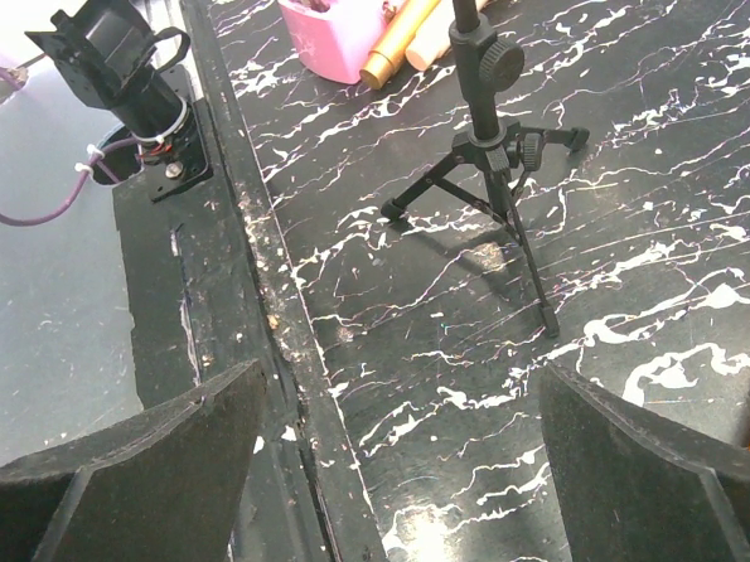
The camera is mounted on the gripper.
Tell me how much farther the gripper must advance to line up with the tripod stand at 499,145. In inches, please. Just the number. 6.8
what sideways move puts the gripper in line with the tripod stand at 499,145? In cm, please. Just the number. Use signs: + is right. +5.6
